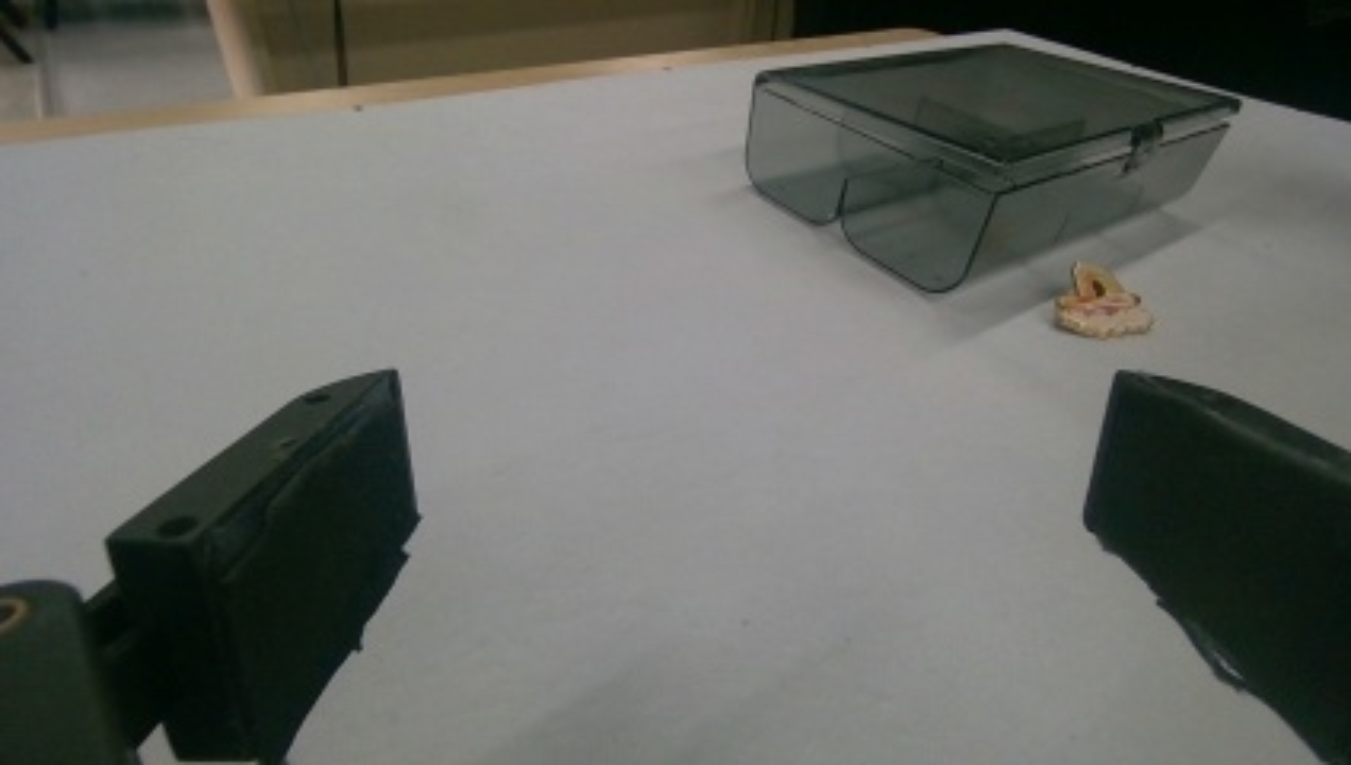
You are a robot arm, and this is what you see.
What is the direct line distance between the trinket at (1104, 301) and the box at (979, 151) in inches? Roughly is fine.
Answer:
3
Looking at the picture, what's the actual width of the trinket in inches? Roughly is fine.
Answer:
1
